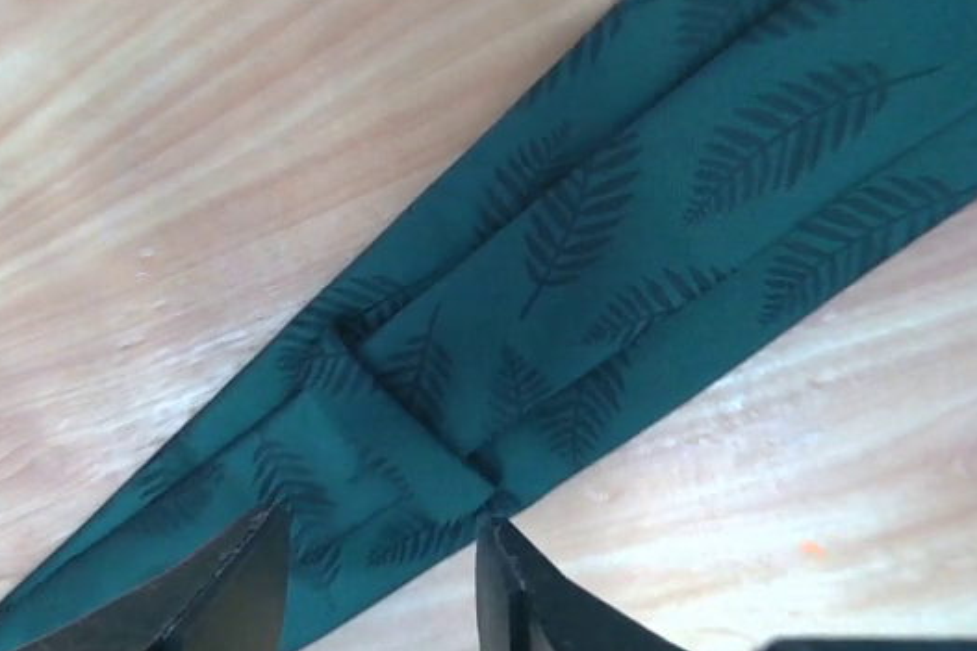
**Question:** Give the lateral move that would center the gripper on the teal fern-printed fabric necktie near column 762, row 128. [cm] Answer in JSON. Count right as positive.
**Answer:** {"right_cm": 7.1}

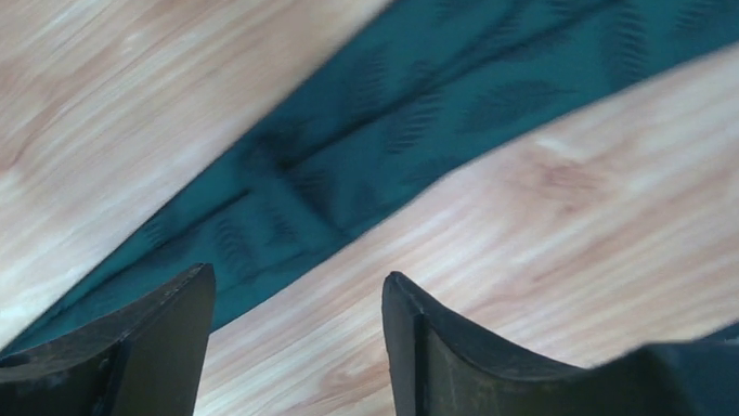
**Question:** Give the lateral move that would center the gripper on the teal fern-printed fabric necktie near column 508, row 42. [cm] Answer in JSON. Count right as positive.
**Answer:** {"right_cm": 8.0}

